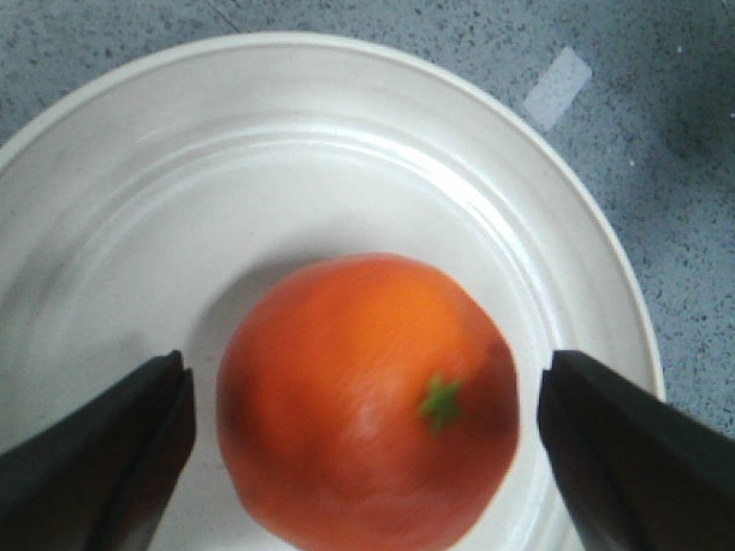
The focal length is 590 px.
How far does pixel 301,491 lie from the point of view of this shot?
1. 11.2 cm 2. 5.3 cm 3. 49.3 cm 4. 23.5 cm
1
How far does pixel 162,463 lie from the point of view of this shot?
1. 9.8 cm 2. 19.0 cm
1
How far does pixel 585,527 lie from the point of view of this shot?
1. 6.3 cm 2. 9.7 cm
2
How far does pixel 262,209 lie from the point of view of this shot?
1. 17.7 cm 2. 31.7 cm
1
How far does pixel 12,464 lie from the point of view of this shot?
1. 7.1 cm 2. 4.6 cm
1
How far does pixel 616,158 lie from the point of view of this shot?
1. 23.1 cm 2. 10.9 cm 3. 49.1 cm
1
